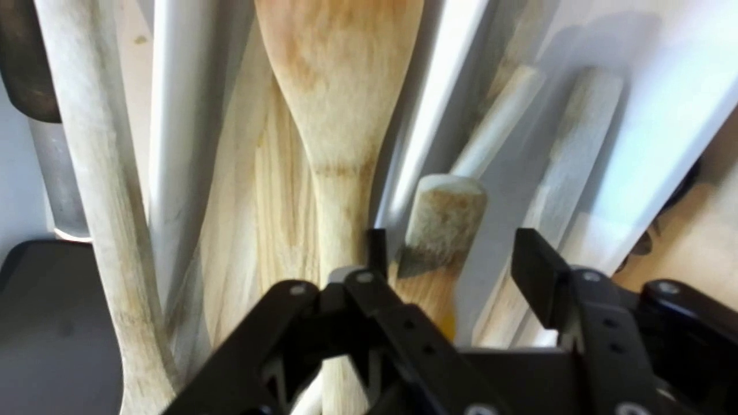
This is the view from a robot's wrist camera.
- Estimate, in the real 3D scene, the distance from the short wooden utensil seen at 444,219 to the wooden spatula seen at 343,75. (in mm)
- I'd say 62 millimeters.
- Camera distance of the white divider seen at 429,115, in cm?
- It's 15.1 centimeters away.
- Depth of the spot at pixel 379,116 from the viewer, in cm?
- Somewhere near 15.4 centimeters.
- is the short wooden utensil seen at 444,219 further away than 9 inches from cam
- no
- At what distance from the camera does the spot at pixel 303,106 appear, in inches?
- Estimated at 5.9 inches.
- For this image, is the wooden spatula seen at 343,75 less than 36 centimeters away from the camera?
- yes
